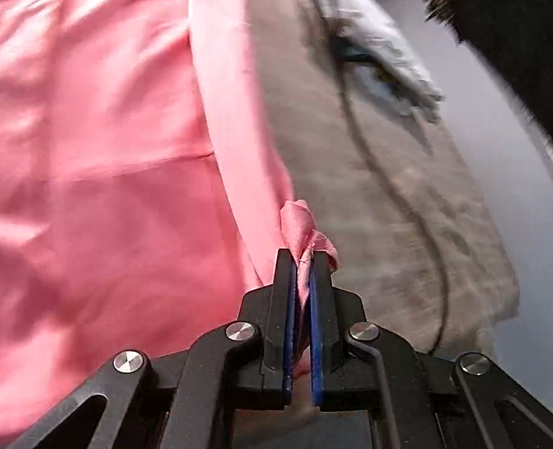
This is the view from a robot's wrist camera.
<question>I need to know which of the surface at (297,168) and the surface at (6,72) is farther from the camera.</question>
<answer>the surface at (297,168)</answer>
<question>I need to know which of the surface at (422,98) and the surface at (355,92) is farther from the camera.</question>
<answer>the surface at (422,98)</answer>
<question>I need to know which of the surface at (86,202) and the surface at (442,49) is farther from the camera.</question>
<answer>the surface at (442,49)</answer>
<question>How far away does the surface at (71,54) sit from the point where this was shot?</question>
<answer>6.6 inches</answer>
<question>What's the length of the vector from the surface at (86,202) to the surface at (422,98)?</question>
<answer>20.5 inches</answer>
